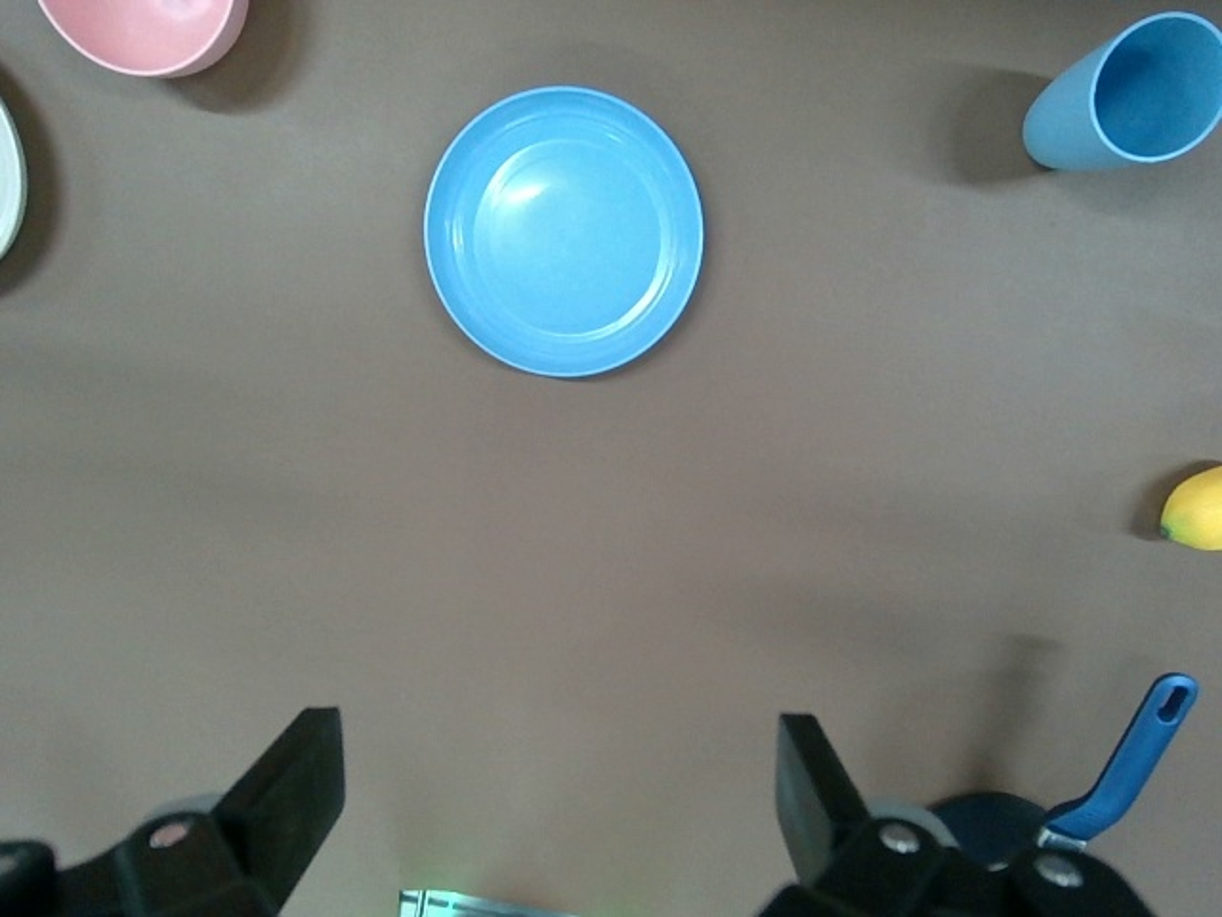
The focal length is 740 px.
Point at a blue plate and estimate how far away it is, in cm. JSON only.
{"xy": [564, 232], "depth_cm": 54.2}
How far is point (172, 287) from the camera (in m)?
0.56
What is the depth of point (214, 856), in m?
0.10
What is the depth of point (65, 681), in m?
0.64
